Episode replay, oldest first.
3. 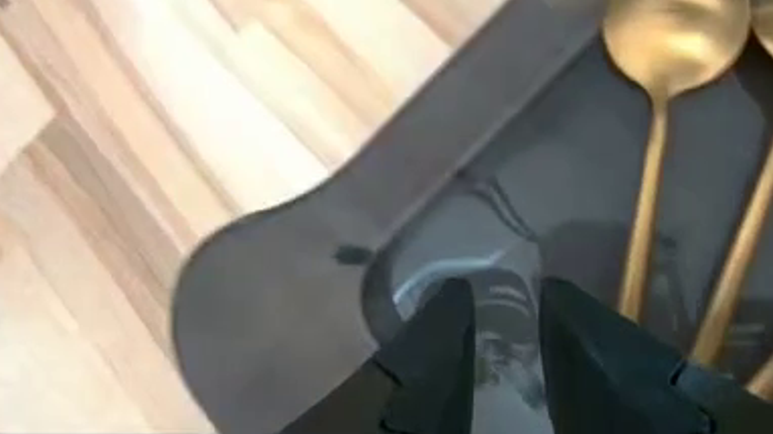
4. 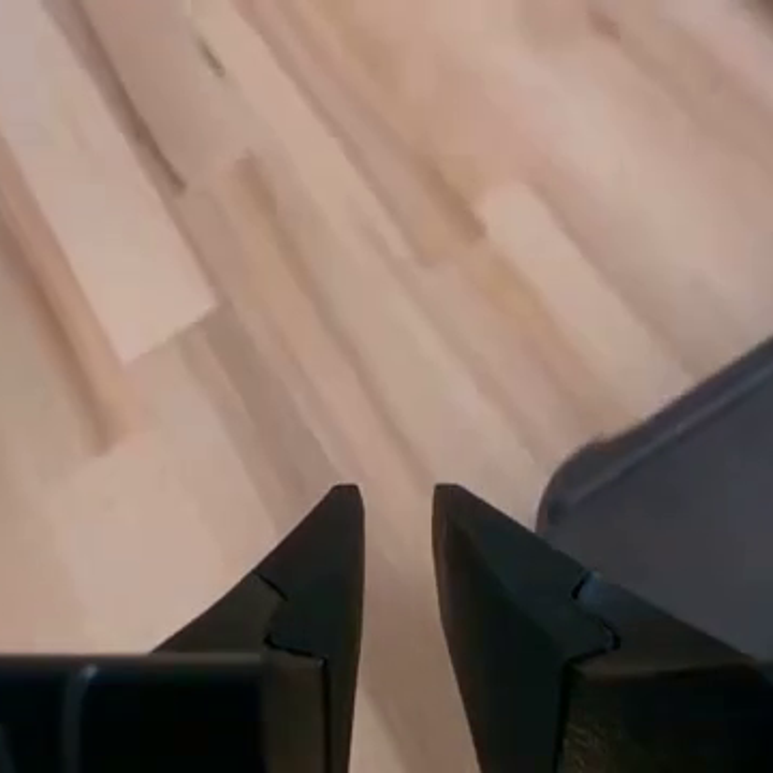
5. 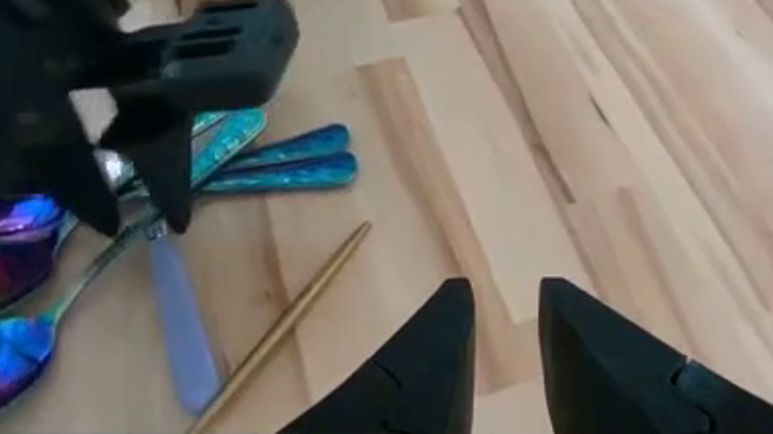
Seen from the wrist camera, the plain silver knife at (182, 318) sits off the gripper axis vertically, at 10.0cm down.
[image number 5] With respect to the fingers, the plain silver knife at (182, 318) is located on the left.
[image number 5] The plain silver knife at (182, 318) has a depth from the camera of 29.1cm.
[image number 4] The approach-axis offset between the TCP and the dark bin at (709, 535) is 8.7cm.
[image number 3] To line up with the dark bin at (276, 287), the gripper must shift left.
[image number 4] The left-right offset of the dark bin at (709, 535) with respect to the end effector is 10.2cm right.
